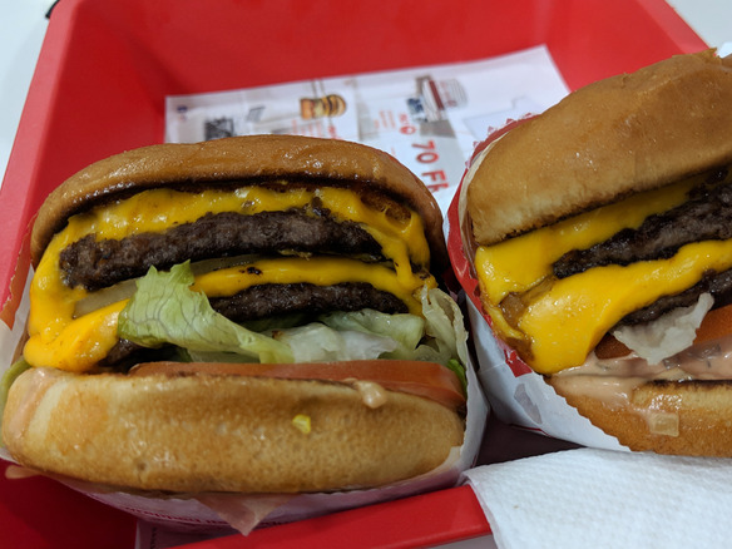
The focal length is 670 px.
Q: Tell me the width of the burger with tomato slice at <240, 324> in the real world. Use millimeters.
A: Best guess: 98 millimeters.
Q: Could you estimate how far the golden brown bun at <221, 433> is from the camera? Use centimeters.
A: Its depth is about 13.2 centimeters.
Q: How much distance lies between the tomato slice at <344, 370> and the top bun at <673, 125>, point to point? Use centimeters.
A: Around 8.9 centimeters, point to point.
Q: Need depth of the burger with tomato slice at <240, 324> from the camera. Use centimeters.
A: Depth: 16.0 centimeters.
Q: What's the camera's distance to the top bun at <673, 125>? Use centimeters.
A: The depth is 14.4 centimeters.
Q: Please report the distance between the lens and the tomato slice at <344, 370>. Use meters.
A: Approximately 0.148 meters.
